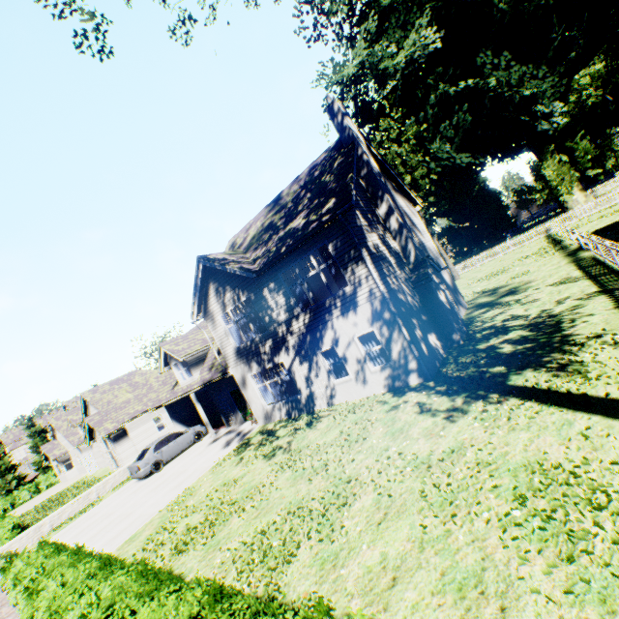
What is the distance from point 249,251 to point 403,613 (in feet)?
49.3

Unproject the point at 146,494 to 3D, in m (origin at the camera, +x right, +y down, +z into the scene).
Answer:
(-8.10, 9.21, 15.38)

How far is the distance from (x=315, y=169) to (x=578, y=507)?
1552 centimetres

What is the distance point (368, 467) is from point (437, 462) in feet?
5.92

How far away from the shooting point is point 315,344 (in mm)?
13562

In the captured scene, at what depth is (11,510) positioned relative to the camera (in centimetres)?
3828

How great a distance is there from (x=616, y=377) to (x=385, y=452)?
5206 millimetres

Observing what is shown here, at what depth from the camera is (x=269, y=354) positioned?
50.1ft

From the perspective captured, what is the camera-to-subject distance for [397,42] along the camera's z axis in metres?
30.3

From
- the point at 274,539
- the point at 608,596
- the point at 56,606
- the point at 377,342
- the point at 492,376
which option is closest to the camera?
the point at 608,596

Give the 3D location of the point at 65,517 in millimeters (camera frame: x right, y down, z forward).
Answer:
(-14758, 12595, 18703)

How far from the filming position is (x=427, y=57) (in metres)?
31.6

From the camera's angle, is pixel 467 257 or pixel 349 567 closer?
pixel 349 567

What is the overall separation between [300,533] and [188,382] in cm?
1565

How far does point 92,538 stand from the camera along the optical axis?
43.4 feet

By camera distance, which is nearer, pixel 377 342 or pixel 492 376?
pixel 492 376

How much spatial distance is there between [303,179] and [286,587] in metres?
16.2

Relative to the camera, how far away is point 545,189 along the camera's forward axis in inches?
1268

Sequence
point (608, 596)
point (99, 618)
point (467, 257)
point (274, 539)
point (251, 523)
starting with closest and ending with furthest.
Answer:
point (608, 596) < point (99, 618) < point (274, 539) < point (251, 523) < point (467, 257)

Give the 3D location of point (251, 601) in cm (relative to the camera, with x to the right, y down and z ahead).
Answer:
(-64, 324, 343)

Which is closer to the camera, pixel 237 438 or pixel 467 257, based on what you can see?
pixel 237 438

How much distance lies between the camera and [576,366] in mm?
7453

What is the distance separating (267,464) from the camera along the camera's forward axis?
444 inches
